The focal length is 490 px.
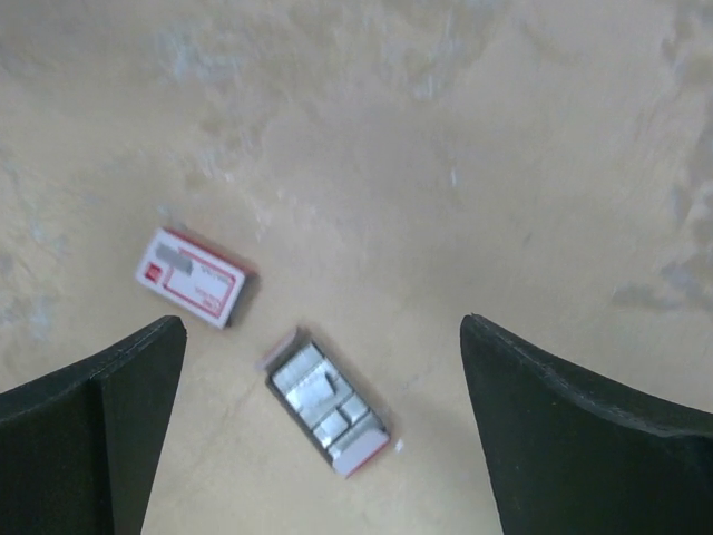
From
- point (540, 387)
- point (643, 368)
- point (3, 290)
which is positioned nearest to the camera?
point (540, 387)

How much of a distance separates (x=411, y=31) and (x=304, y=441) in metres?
0.255

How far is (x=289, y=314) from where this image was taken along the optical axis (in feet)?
0.967

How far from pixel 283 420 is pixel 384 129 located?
18.6cm

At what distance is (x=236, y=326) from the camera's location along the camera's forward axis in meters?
0.300

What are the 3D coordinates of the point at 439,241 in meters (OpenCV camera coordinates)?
(0.047, -0.015, 0.283)

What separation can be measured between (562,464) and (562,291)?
19.9 cm

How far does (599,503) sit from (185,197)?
29.2 centimetres

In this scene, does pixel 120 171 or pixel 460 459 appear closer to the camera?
pixel 460 459

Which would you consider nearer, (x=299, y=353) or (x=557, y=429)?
(x=557, y=429)

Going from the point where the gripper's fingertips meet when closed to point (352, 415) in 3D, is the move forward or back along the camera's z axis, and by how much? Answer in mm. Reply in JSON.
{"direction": "forward", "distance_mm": 128}

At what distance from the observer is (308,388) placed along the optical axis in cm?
28.3

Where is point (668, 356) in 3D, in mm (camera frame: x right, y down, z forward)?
(162, 46, 259)

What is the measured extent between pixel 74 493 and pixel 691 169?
30.5 cm

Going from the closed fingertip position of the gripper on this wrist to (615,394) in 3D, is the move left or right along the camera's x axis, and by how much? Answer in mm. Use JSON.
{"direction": "right", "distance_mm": 57}

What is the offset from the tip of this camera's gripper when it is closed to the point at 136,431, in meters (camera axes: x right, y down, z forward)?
(-0.040, 0.020, -0.042)

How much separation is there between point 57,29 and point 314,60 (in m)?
0.201

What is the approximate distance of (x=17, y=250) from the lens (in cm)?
33.2

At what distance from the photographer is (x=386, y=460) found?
10.96 inches

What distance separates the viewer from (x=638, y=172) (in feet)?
0.883

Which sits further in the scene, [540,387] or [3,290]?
[3,290]

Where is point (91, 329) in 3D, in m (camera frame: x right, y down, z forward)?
(-0.180, 0.042, 0.317)

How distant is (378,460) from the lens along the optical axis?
0.919ft

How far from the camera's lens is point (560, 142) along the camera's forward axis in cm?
27.7

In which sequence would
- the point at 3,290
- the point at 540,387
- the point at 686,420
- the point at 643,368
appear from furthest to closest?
the point at 3,290
the point at 643,368
the point at 540,387
the point at 686,420

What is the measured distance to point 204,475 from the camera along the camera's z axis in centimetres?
29.6

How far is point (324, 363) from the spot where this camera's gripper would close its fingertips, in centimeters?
13.9
